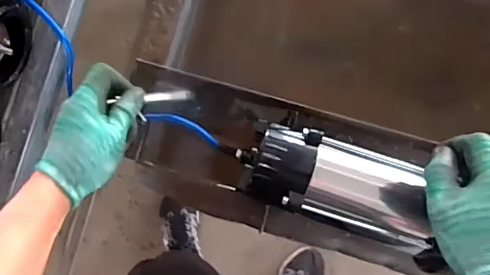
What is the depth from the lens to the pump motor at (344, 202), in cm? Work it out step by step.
Edges: (239, 155), (436, 242)
Actual size across the line of sight ≈ 23.3 cm
Size in the image = √((436 − 239)² + (242 − 155)²) = 215 px
Focal length ≈ 480 px
Depth = focal length × actual size / size in the image = 480 × 23.3 / 215 = 52.0 cm
